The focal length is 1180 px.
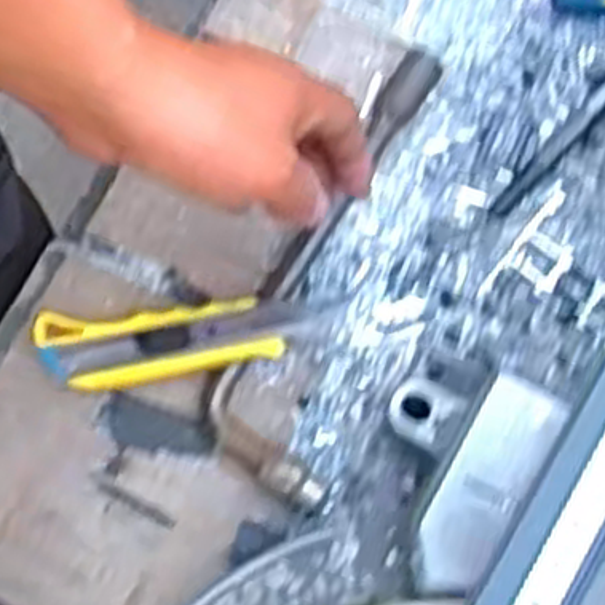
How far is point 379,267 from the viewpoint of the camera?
660 mm

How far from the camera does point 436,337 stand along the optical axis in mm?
650

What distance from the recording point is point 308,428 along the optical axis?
64.0 cm

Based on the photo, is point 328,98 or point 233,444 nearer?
point 328,98

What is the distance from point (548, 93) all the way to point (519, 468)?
0.757 ft

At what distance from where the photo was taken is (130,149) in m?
0.475

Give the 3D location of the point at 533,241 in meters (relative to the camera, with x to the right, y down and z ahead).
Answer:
(0.129, -0.034, 0.656)

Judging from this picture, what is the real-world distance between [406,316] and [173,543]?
17.6cm

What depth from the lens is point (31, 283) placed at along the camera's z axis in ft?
2.167

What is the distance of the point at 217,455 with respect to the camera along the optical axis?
631 millimetres

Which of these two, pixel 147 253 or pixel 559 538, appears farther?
pixel 147 253

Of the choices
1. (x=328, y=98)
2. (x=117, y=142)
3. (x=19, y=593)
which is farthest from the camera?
(x=19, y=593)

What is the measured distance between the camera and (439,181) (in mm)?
668

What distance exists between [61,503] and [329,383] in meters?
0.158

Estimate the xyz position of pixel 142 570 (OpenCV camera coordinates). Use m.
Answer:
(-0.084, 0.141, 0.627)

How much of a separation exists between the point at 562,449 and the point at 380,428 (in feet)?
0.374

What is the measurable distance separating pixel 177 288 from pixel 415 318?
0.434 feet

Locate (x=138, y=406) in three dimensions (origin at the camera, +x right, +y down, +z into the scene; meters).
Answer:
(-0.089, 0.056, 0.642)

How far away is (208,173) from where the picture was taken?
0.482 metres

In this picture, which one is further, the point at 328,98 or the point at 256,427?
the point at 256,427

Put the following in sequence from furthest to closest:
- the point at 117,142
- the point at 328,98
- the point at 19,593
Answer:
the point at 19,593 > the point at 328,98 > the point at 117,142

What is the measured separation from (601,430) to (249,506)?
7.50 inches

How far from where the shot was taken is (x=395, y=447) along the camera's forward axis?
2.098 feet
